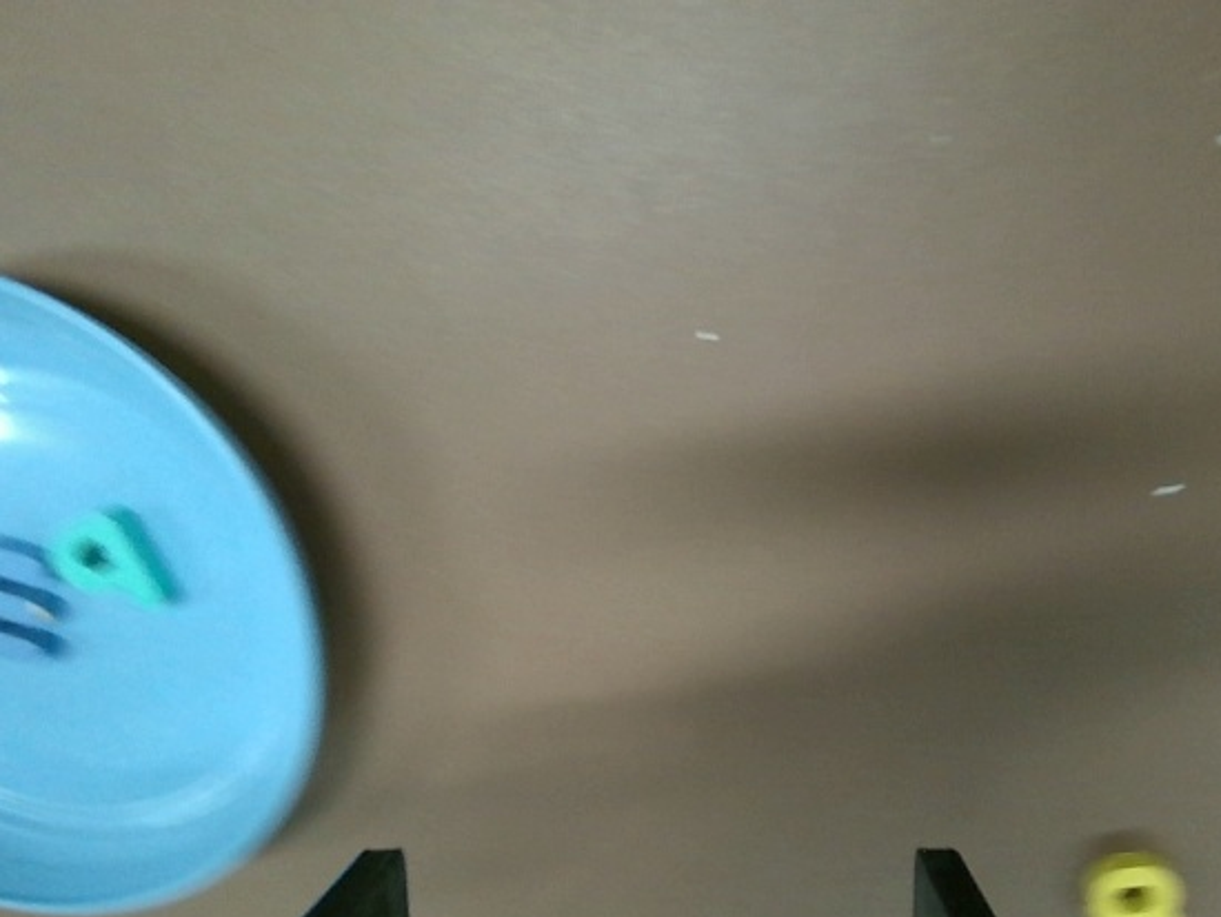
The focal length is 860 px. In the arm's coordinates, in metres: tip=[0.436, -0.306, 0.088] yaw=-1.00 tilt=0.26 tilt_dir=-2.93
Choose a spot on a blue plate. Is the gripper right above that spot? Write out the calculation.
Blue plate: pixel (160, 633)
Going straight down, the gripper lands at: (711, 650)
Gap right in the image ≈ -0.167 m
Gap up in the image ≈ 0.005 m
Image right, in the arm's axes = (cos(yaw), sin(yaw)) = (cos(-1.00), sin(-1.00)) = (0.540, -0.841)
Image up, in the arm's axes = (-sin(yaw), cos(yaw)) = (0.841, 0.540)
Move = gap right · image right + gap up · image up = -0.167 · (0.540, -0.841) + 0.005 · (0.841, 0.540) = (-0.086, 0.143) m
Target = tip + move = (0.436, -0.306) + (-0.086, 0.143) = (0.350, -0.163) m
Length of the move = √((-0.086)² + 0.143²) = 0.167 m
Lined up (within 0.02 m)? 0.167 ≥ 0.02, so no
